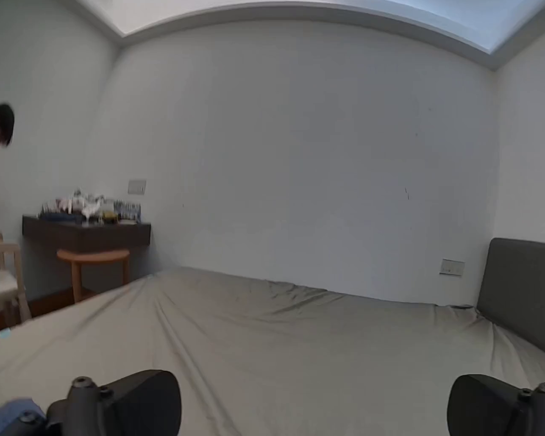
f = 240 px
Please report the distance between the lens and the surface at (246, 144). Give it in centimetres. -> approx. 146.8 centimeters
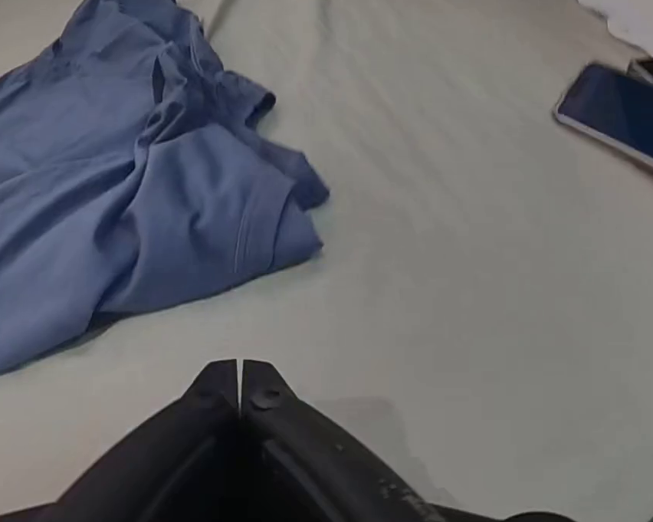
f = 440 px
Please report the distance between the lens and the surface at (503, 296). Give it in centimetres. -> approx. 21.2 centimeters
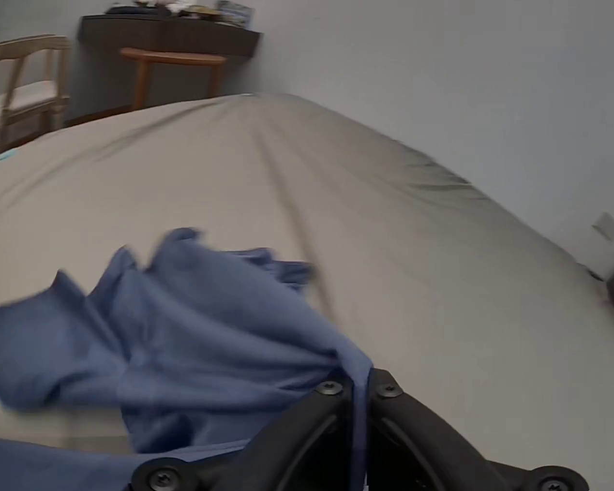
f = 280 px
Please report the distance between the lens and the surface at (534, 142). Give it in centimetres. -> approx. 83.6 centimeters
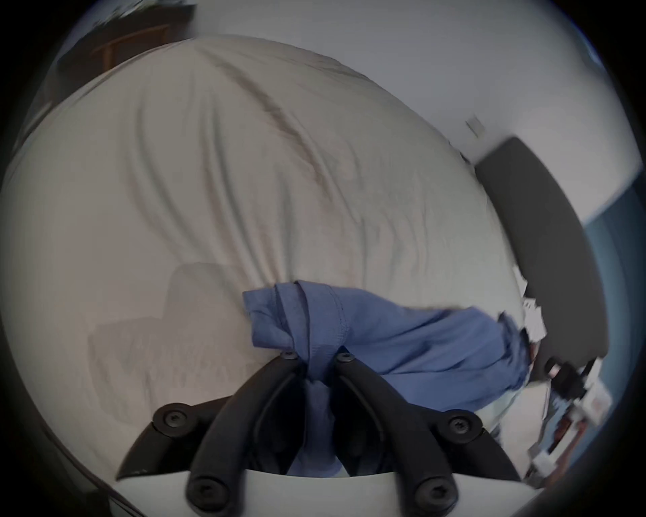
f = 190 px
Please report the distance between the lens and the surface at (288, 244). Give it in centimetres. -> approx. 14.0 centimeters
